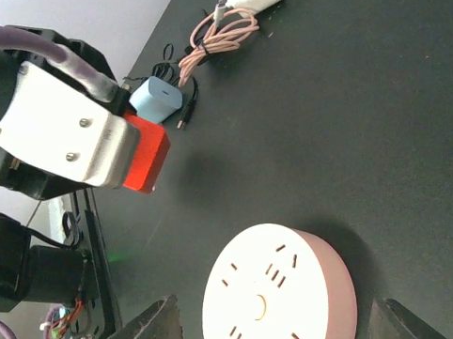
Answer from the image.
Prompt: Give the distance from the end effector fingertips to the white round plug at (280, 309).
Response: Roughly 11 centimeters.

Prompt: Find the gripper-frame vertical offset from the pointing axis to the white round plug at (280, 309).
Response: Down 8 centimeters.

